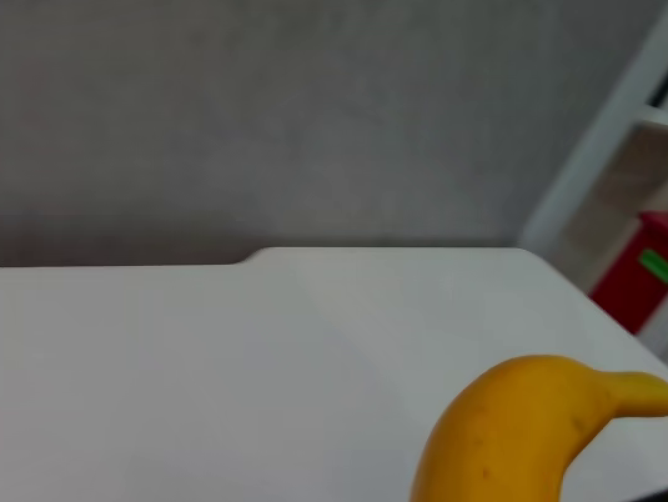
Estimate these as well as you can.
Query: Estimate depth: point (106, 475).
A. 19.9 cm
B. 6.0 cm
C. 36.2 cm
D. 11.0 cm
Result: C
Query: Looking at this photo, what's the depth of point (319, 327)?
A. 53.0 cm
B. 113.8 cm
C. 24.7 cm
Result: A
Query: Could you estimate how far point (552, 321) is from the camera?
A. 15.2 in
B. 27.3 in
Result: B
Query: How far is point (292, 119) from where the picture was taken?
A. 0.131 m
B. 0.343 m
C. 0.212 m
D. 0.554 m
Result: D
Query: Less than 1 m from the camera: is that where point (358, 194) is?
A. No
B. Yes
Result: B
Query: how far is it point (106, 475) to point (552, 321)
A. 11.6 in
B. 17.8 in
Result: B
